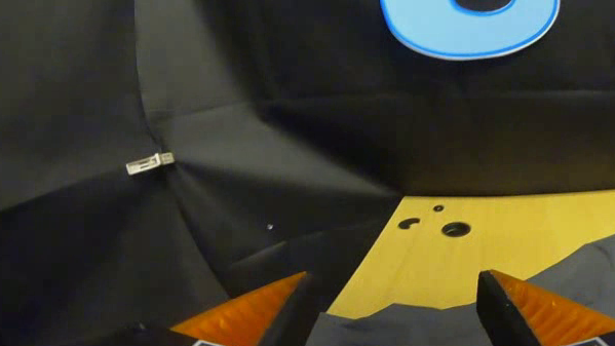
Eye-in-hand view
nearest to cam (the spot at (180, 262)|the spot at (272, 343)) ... the spot at (272, 343)
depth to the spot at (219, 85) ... 63.7 cm
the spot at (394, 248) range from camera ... 55.6 cm
